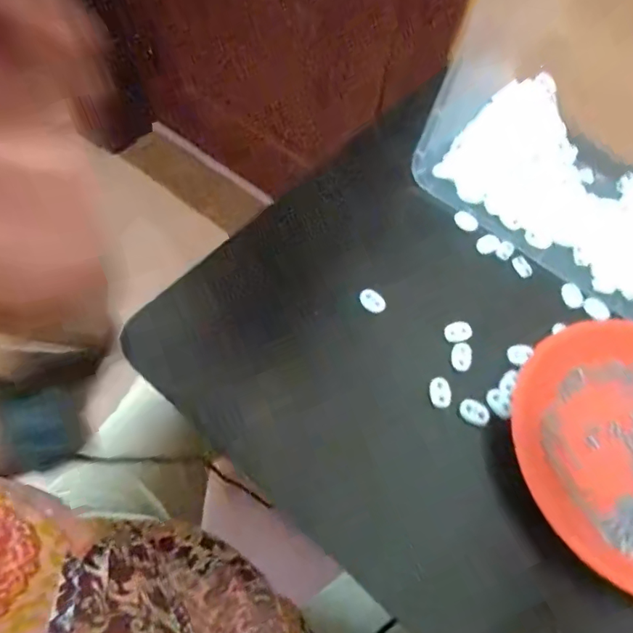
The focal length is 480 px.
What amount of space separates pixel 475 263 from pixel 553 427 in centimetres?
15.8

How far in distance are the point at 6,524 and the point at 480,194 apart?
0.450m

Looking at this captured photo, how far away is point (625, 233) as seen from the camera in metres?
0.453

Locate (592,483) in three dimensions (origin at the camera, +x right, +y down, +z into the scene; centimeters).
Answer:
(20.1, 12.2, 35.2)

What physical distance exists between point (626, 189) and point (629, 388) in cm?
21.3

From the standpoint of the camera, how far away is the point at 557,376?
38.2cm

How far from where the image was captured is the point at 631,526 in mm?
335

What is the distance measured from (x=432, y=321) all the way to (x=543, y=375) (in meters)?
0.123

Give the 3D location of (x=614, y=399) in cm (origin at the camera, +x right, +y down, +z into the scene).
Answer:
(23.5, 6.6, 38.2)

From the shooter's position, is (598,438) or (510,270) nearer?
(598,438)

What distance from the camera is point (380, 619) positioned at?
18.25 inches

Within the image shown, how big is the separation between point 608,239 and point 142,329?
430 mm

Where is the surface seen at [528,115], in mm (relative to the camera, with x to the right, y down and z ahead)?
(214, -203, 487)

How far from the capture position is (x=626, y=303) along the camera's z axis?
41.9 centimetres

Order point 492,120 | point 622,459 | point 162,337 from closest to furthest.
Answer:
point 622,459, point 162,337, point 492,120

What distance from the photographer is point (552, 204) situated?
1.523 ft

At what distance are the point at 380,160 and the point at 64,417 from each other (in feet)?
1.095

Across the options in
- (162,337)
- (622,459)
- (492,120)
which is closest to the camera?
(622,459)

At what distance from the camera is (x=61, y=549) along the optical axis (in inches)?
9.19

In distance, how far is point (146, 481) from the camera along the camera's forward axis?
483 mm

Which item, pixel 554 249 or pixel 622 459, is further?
pixel 554 249

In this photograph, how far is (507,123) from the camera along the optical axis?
48.3cm

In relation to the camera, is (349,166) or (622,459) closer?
(622,459)
